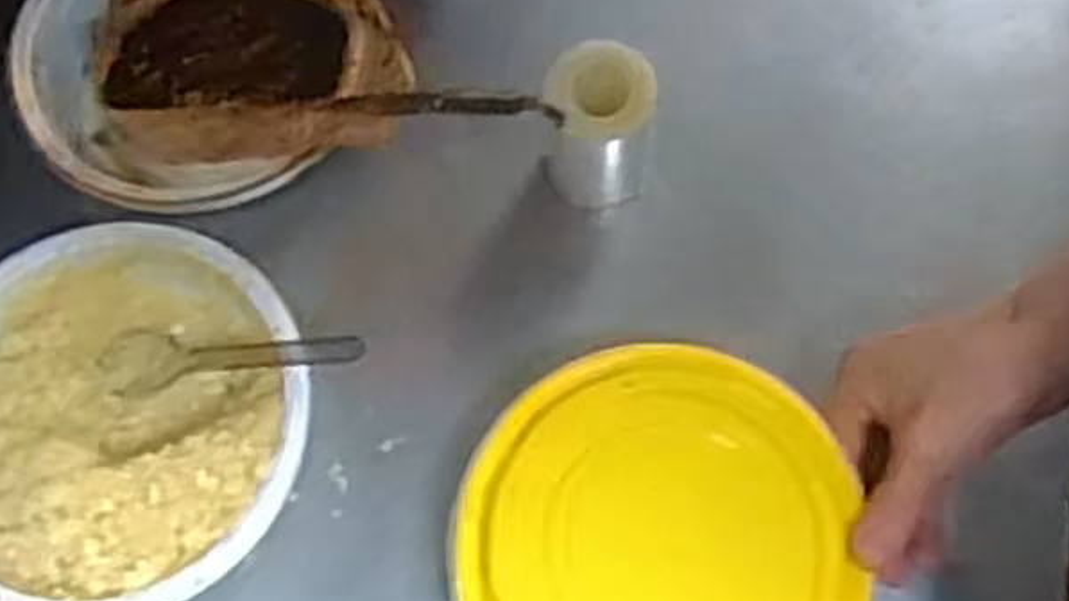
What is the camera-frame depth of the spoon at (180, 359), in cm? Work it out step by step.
Edge pixels: (100, 368), (359, 336)
Actual size across the line of sight ≈ 11.7 cm
Size in the image = √((359 - 100)² + (368 - 336)²) = 261 px
Focal length ≈ 1370 px
Depth = focal length × actual size / size in the image = 1370 × 11.7 / 261 = 61.4 cm
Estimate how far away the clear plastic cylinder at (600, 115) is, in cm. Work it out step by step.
Edge pixels: (599, 38), (599, 211)
Actual size across the line of sight ≈ 8.5 cm
Size in the image = 211 - 38 = 173 px
Depth = focal length × actual size / size in the image = 1370 × 8.5 / 173 = 67.3 cm
